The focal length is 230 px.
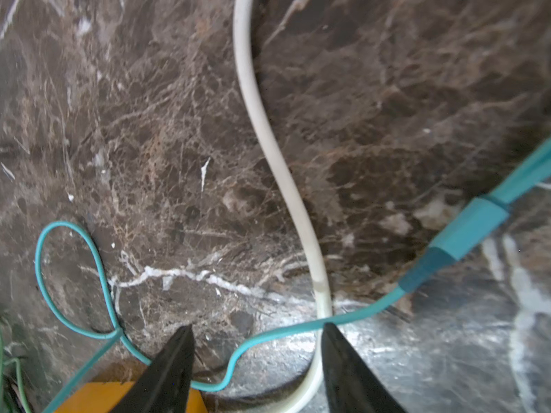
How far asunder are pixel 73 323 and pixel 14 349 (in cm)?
16.8

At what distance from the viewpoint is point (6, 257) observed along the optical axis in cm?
23.8

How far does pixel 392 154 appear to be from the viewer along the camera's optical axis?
0.10 meters

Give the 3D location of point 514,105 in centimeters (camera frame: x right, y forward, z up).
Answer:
(7.8, 8.2, 3.1)

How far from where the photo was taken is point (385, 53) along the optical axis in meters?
0.09

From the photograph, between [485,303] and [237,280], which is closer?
[485,303]

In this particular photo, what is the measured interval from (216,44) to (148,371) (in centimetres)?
13.1

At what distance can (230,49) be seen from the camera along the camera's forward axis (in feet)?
0.36

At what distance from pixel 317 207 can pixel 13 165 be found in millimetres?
287

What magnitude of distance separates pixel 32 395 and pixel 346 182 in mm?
450

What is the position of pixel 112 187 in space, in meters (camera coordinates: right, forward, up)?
(-0.117, 0.157, 0.013)

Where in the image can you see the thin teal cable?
[284,330]

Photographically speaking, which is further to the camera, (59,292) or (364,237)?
(59,292)

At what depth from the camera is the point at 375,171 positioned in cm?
9.9

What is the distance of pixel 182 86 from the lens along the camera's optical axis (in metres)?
0.12

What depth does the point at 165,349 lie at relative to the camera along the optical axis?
0.246 feet

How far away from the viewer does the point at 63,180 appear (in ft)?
0.58

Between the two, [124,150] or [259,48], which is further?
[124,150]
